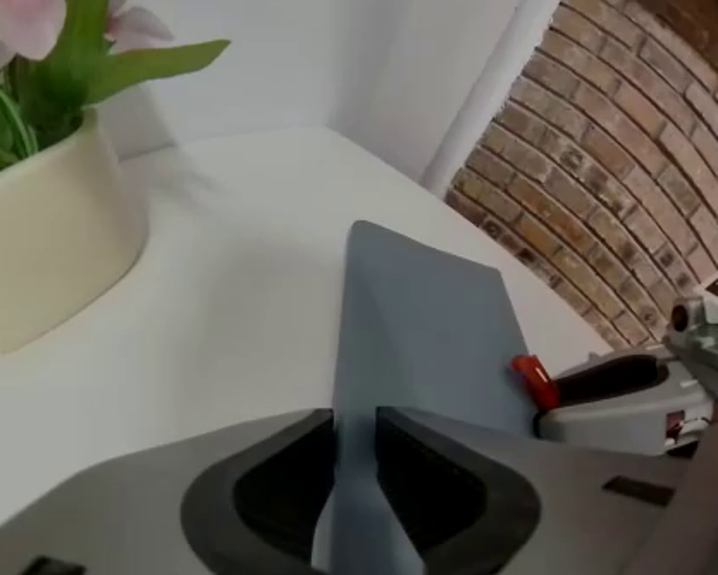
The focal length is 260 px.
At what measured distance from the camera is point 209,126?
221 mm

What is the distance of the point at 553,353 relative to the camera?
223mm

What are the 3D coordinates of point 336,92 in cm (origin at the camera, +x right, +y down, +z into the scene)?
(-3.3, -29.1, 32.9)

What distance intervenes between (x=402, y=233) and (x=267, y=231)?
0.13 metres

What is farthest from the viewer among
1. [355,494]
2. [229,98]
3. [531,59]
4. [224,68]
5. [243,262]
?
[531,59]

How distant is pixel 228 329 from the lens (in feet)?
0.41

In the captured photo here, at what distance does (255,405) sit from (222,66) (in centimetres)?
28.7

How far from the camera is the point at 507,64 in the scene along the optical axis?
35.9cm

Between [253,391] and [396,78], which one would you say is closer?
[253,391]

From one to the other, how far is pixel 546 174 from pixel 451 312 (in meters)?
0.52

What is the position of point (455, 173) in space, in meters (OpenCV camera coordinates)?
(0.234, -0.276, 0.574)

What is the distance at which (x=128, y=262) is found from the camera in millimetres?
117

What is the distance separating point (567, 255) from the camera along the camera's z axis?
514 millimetres

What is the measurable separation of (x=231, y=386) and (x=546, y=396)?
0.19 m

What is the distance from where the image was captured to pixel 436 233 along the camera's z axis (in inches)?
10.73

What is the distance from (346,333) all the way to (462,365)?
7.6cm

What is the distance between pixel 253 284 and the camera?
0.15 m

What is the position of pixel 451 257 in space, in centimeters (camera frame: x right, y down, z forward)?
(8.5, -2.7, 22.8)

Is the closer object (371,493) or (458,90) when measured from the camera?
(371,493)

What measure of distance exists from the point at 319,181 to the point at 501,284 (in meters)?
0.21

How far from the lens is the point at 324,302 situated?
0.16 metres

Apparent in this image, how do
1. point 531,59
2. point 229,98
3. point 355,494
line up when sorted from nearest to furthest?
1. point 355,494
2. point 229,98
3. point 531,59

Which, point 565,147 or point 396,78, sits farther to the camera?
point 565,147
